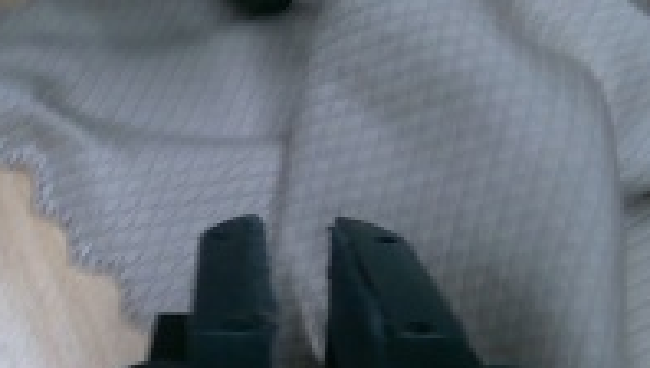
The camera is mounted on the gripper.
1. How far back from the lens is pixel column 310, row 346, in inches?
4.0 in.
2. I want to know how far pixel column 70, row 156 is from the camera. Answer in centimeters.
13.7 cm.
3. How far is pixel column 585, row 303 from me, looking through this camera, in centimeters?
10.3 cm.
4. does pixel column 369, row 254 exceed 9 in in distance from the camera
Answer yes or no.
No.
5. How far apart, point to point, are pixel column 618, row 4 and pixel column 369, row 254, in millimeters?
96 mm.
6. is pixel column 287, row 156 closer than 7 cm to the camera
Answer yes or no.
No.
